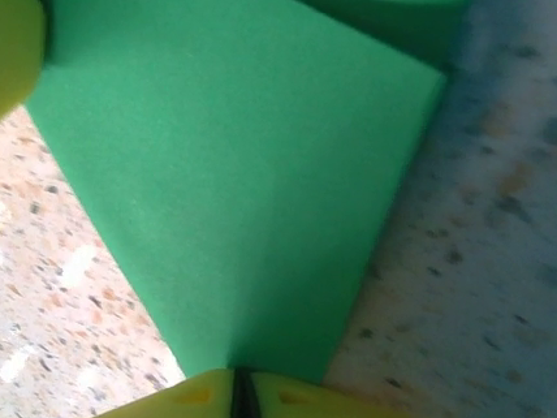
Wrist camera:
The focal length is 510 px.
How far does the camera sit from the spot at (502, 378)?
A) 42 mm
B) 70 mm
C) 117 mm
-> B
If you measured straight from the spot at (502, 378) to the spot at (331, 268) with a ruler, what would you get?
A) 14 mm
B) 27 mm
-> B
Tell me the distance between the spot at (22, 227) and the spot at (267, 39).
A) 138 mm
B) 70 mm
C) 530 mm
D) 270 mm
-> B
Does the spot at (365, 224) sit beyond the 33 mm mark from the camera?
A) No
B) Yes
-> B
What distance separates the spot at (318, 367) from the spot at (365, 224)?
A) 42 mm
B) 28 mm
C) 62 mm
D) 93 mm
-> B
